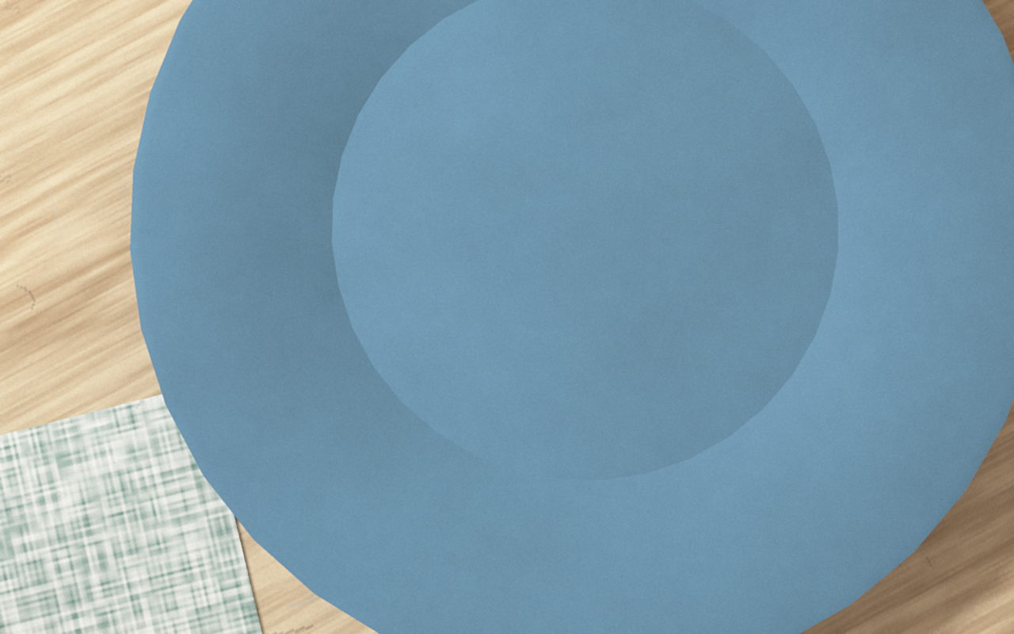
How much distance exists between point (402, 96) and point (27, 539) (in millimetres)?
156

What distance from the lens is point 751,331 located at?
1.103 feet

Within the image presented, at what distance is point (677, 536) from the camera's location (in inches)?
12.86

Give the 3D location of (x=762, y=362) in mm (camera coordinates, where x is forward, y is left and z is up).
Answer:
(336, -69, -12)

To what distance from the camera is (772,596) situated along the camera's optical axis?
0.320m

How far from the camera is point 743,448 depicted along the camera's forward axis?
33.2 centimetres

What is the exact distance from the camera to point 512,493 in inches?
13.04

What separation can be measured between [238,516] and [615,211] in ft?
0.420

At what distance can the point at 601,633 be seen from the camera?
12.60 inches

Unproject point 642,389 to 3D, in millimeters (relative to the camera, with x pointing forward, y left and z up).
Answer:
(335, -36, -19)

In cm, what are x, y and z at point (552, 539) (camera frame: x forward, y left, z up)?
(32.7, -1.2, -5.8)

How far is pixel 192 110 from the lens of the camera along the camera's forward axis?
1.080 feet

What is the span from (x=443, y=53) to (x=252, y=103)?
53mm

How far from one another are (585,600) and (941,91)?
163mm

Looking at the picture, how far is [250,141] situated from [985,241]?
0.195 m

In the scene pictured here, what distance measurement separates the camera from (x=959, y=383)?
0.325 meters

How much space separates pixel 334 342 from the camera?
33.4 cm

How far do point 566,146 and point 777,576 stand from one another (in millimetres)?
126
